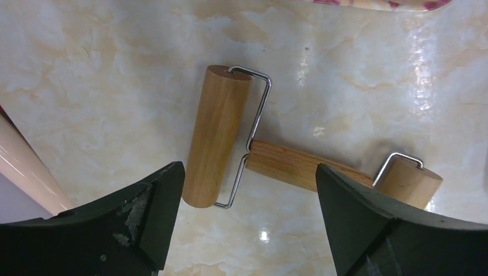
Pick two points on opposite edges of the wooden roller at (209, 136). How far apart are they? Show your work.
Physical size ≈ 2.9 cm
Edge pixels: (193, 133), (234, 142)
Size in pixels = √((234 - 193)² + (142 - 133)²) = 42 px
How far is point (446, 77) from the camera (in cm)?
16.0
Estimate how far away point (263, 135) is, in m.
0.191
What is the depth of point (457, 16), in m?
0.145
